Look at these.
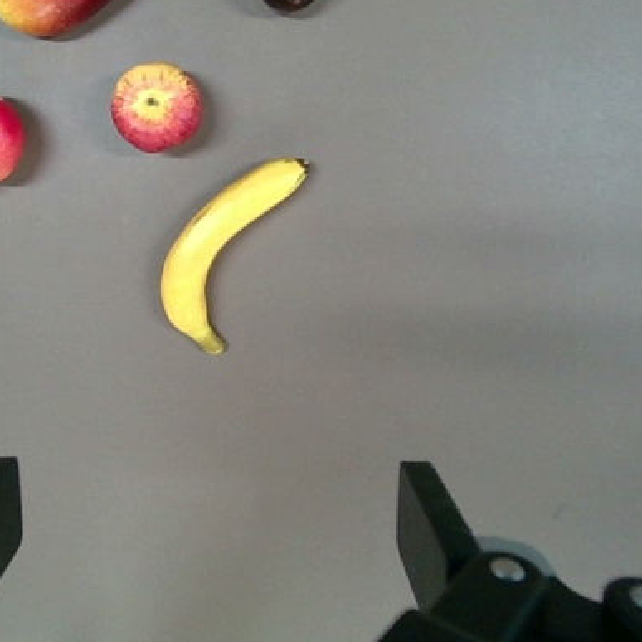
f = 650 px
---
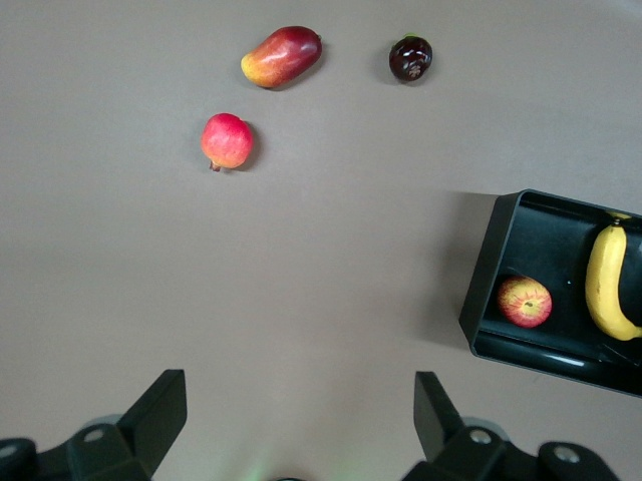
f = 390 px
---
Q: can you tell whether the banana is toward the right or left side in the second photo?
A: right
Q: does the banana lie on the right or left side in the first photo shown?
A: left
